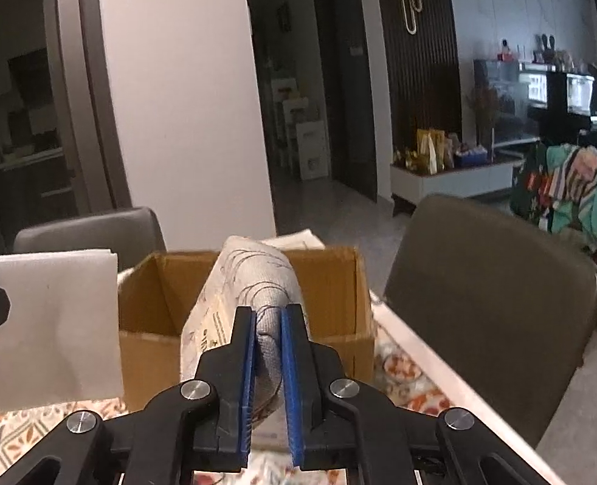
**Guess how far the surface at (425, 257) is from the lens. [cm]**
57.0cm

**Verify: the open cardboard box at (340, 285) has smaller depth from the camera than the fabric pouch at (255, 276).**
No

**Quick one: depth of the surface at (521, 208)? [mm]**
1156mm

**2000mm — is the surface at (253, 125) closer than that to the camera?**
Yes

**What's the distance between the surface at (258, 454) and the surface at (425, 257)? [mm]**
387mm

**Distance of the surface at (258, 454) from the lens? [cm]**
32.4cm

